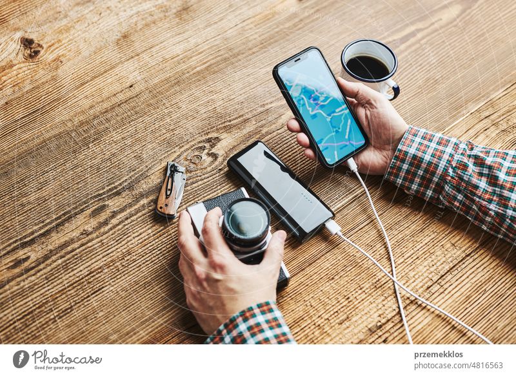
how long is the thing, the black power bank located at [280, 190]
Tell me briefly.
Probably 13 cm.
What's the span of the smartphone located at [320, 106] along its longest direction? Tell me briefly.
Approximately 14 cm.
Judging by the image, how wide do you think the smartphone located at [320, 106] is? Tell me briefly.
My estimate is 7 cm.
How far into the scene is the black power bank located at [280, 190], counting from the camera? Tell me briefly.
The black power bank located at [280, 190] sits about 63 cm away.
